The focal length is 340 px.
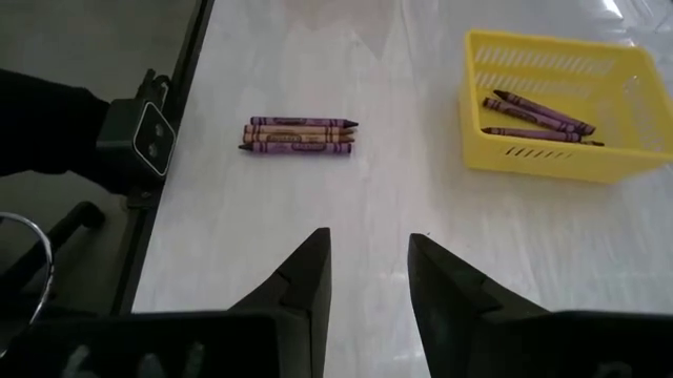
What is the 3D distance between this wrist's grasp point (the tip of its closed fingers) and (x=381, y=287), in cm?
13.6

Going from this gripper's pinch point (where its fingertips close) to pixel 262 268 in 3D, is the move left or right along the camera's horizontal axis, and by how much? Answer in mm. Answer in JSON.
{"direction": "left", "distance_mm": 66}

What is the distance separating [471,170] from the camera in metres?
0.285

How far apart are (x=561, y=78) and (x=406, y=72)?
139 millimetres

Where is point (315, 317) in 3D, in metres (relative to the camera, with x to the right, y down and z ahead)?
(-0.005, 0.024, 0.064)

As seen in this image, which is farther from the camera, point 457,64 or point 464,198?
point 457,64

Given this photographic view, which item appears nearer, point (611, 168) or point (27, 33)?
point (611, 168)

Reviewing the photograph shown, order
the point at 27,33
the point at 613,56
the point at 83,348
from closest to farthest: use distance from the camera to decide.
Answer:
the point at 83,348 < the point at 613,56 < the point at 27,33

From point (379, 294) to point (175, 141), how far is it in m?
0.204

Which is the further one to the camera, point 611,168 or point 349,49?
point 349,49

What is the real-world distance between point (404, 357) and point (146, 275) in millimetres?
181

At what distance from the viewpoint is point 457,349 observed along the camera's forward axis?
7.4cm

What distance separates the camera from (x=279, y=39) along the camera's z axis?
351 mm

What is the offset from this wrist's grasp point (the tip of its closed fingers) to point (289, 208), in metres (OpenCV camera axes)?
(-0.050, -0.006, 0.152)

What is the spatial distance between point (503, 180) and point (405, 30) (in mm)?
196

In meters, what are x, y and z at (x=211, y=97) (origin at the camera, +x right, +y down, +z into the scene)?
(-0.118, -0.086, 0.310)

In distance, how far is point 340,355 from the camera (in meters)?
0.214

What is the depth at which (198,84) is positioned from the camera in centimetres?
31.6

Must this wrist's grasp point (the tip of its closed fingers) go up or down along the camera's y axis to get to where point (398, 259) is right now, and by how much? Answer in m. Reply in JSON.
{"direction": "down", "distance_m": 0.030}

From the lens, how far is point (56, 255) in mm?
1013

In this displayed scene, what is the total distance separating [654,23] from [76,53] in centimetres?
191.9

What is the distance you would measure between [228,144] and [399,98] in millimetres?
160

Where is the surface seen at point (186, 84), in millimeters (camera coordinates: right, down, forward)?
(-144, -99, 314)

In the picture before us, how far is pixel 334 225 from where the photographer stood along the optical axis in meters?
0.256

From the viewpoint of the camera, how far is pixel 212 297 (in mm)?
227

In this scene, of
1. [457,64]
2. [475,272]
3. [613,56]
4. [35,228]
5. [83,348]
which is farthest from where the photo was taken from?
[35,228]

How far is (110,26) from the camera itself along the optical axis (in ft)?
5.125
